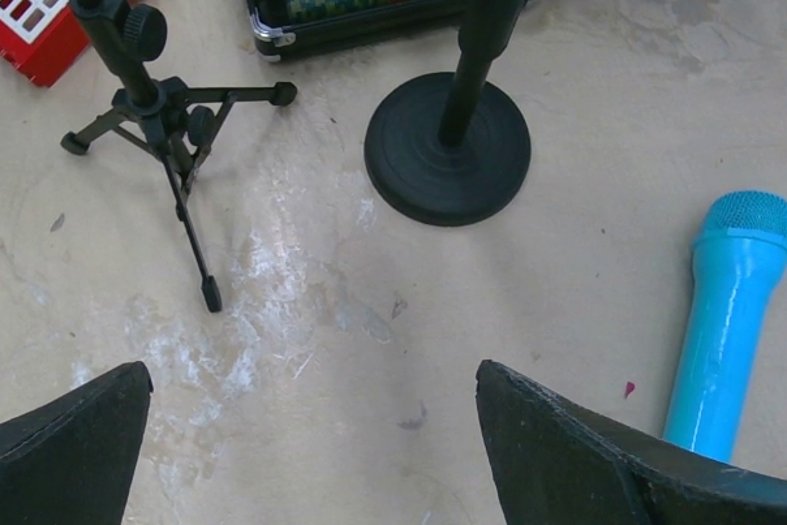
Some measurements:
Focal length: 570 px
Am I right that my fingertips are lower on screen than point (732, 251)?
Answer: yes
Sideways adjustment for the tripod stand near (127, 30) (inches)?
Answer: 2.9 in to the left
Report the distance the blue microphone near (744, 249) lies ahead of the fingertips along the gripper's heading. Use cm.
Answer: 15.6 cm
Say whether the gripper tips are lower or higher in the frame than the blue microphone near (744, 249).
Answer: lower
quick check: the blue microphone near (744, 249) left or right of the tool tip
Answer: right
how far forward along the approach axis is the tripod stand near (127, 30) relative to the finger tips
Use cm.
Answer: 15.7 cm
